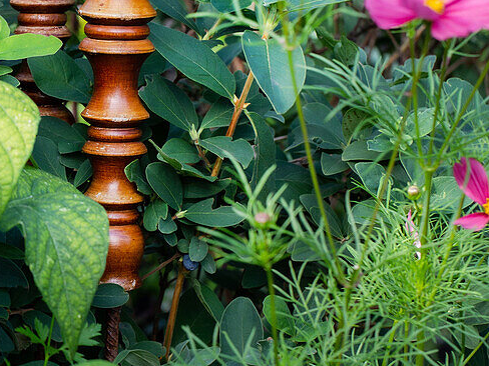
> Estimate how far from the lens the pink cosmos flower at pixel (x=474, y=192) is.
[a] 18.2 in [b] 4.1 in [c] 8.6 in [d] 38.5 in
[d]
